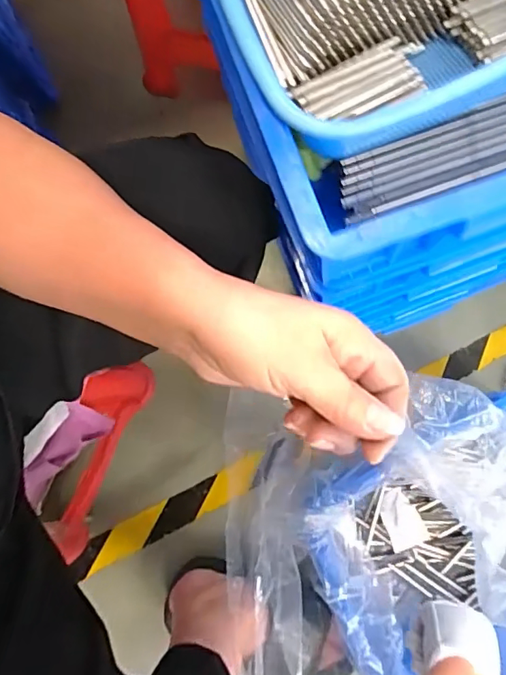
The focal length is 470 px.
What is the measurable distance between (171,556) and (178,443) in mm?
147

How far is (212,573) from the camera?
67.3 centimetres

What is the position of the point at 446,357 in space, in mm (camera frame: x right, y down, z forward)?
(309, 23, 727)

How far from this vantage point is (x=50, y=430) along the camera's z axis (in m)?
0.547

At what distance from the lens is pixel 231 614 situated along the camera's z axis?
606 millimetres

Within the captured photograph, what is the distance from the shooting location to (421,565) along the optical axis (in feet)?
2.285

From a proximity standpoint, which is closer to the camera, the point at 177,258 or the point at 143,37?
the point at 177,258

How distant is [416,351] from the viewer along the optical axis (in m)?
0.696

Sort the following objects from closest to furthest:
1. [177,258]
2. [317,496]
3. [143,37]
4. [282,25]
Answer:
[177,258]
[282,25]
[317,496]
[143,37]

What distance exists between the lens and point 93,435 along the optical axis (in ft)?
1.970

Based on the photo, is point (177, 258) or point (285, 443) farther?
point (285, 443)

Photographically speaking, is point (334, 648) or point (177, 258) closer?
point (177, 258)

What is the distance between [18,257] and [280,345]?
170mm

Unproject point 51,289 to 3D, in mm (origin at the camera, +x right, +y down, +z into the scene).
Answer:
(-116, -35, 304)

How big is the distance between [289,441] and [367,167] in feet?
1.624

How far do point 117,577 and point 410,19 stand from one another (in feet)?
2.544

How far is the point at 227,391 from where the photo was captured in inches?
28.56

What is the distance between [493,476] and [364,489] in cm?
15.7

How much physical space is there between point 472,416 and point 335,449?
0.378 meters

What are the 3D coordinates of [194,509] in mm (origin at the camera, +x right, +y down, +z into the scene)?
(-70, 225, 760)

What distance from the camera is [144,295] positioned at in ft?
0.826

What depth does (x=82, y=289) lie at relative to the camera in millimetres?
285

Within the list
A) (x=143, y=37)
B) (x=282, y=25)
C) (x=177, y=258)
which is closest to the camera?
(x=177, y=258)
